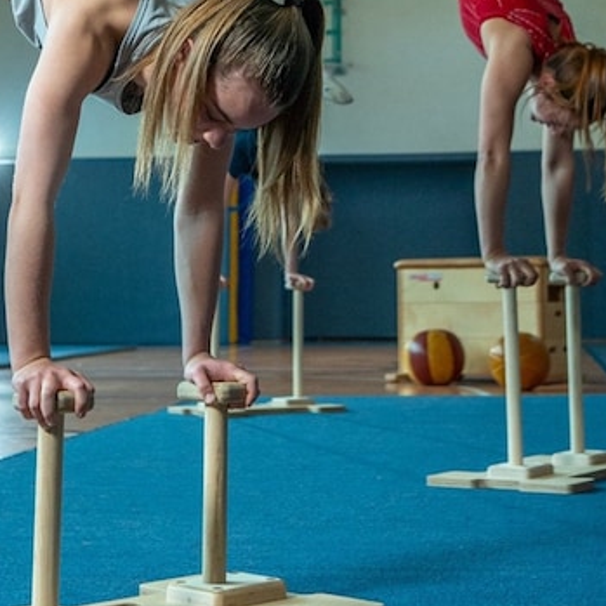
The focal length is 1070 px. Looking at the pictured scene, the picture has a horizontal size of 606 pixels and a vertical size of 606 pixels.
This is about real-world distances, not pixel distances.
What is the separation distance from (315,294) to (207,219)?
28.1ft

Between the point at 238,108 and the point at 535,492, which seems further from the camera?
the point at 535,492

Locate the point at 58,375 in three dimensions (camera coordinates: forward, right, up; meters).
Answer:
(1.17, -0.26, -0.08)

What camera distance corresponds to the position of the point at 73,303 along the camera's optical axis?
1001cm

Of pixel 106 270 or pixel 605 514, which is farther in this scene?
pixel 106 270

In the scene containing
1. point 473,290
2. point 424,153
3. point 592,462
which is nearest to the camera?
point 592,462

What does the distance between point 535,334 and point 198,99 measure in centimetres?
400

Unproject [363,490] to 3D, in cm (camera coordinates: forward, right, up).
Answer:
(221, 13, -38)

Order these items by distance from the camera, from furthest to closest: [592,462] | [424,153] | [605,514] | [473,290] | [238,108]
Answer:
[424,153] > [473,290] > [592,462] > [605,514] > [238,108]

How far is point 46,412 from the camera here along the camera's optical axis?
1142 millimetres

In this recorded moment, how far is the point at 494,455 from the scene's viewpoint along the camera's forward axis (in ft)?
8.77

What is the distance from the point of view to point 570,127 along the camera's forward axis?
8.22 feet

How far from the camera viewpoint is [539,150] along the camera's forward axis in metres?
9.36

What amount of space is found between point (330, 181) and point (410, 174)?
2.49ft

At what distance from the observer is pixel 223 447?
1.32 metres

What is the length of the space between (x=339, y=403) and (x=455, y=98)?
6.16 m

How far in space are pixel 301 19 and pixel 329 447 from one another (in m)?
1.67

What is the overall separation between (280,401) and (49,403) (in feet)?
8.60

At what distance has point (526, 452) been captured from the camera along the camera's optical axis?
277cm

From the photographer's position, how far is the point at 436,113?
31.5 ft

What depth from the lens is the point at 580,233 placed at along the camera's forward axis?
941cm

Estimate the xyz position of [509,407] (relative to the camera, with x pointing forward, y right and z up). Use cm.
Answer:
(231, 45, -23)

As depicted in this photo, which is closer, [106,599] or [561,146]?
[106,599]
